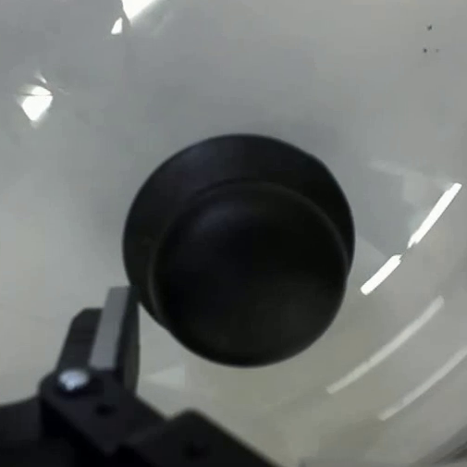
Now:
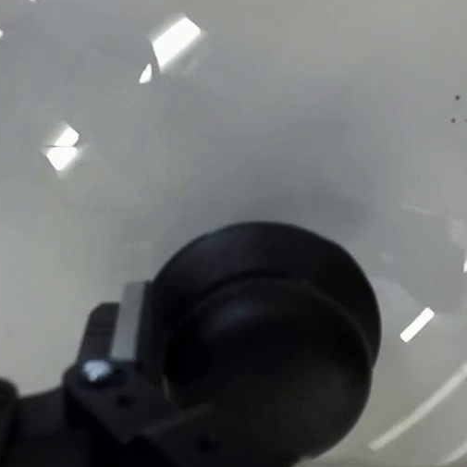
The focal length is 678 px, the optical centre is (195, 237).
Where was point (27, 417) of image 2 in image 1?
on the gripper
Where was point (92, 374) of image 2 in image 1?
on the gripper
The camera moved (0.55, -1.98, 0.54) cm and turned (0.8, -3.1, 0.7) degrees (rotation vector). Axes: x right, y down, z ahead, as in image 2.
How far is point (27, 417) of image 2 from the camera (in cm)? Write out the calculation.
In image 1: it moves with the camera, so can't triangulate
Depth by eye: about 11.0 cm
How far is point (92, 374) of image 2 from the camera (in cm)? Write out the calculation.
In image 1: it moves with the camera, so can't triangulate
Depth by eye: about 11.6 cm
